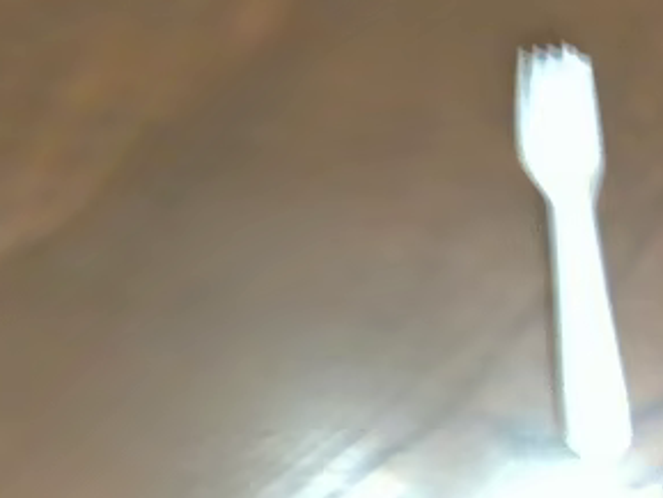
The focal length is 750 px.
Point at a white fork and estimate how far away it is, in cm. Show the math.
Position in the image: (576, 260)
Endpoints: (549, 44), (591, 459)
Size in pixels = sqrt((591 - 549)^2 + (459 - 44)^2) = 417 px
True size: about 16.7 cm
Depth = focal length * true size / size in pixels = 750 * 16.7 / 417 = 30.0 cm
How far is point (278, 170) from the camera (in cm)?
29.9
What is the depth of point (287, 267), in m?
0.302
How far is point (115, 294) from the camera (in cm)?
30.9
